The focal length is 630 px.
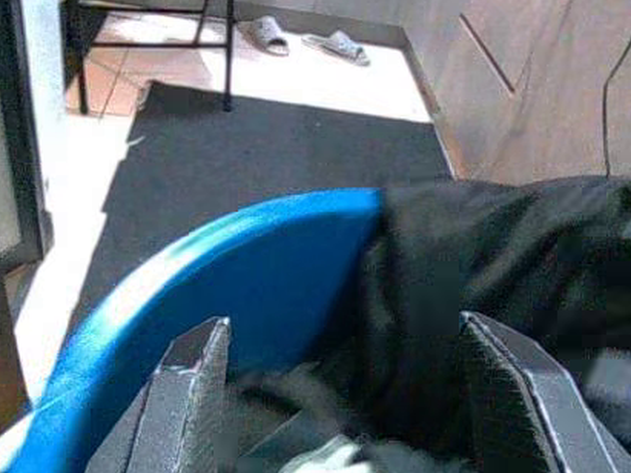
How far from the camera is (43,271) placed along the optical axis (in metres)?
1.077

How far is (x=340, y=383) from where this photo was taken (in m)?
0.281

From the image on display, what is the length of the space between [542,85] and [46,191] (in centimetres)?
96.1

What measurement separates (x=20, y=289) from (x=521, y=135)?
1.007 m

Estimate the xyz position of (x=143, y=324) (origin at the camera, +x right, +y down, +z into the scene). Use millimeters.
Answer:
(-56, 29, 198)

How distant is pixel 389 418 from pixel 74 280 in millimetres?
927

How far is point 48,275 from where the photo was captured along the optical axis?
1.070 m

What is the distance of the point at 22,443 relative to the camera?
15.3 cm

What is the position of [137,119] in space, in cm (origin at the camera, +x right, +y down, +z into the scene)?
(-43.6, -28.5, 150.6)

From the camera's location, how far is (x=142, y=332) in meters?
0.198

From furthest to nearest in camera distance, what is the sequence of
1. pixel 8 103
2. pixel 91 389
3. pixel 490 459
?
pixel 8 103, pixel 91 389, pixel 490 459

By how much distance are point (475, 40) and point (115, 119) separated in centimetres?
89.5

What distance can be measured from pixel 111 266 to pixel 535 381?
111.6 centimetres

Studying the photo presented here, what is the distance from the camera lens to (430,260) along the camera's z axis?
0.852 ft

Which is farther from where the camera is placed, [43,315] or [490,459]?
[43,315]

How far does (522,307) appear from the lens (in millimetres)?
251

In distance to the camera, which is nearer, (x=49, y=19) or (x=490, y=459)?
(x=490, y=459)

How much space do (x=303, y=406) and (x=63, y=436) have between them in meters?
0.117

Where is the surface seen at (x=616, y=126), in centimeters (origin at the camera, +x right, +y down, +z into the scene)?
(47.5, -17.3, 104.0)

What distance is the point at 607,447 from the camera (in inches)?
3.01

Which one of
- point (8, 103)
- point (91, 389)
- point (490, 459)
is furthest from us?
point (8, 103)

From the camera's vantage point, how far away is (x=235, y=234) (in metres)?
0.239
